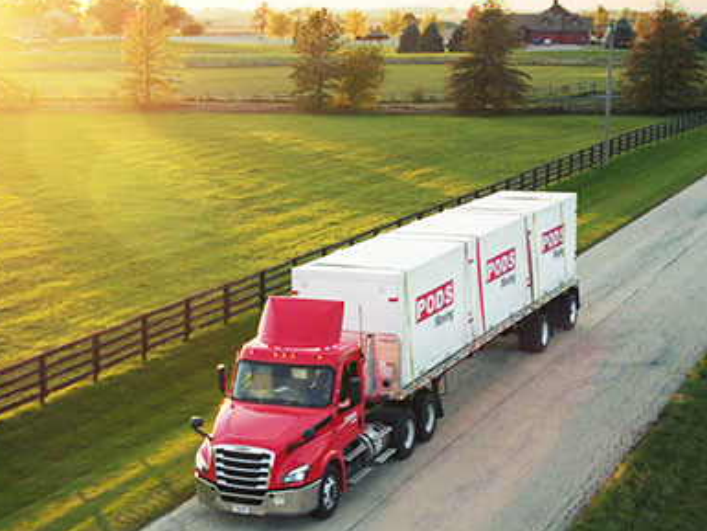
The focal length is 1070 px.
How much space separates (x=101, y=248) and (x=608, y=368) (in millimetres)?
22457

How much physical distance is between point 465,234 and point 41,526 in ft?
36.2

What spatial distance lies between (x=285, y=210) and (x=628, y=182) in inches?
691

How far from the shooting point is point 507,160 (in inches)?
2659

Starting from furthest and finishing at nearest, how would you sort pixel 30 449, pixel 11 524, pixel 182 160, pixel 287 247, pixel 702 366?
pixel 182 160 → pixel 287 247 → pixel 702 366 → pixel 30 449 → pixel 11 524

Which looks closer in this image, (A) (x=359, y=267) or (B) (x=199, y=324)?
(A) (x=359, y=267)

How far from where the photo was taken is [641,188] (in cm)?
5318

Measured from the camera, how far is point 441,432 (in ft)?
72.1

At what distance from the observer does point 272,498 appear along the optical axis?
681 inches

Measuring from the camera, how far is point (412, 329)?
20.2 meters

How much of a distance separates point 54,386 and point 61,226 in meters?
23.6

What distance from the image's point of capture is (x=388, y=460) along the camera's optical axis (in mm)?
20315

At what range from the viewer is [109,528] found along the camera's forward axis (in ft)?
57.9

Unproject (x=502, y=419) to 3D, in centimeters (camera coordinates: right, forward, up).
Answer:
(305, 2269, -319)

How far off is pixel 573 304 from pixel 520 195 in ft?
11.0

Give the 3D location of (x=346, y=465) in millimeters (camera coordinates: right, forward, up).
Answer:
(-140, 18794, -3480)

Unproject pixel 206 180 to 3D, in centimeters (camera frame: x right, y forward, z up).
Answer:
(-826, 5975, 475)

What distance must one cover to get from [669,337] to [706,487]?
956 centimetres

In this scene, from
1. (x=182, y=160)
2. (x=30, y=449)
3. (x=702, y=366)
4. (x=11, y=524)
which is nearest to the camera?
(x=11, y=524)

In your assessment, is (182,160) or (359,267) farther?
(182,160)

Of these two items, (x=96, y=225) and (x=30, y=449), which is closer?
(x=30, y=449)

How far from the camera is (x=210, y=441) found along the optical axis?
17.9 m

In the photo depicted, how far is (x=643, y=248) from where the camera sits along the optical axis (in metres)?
39.4
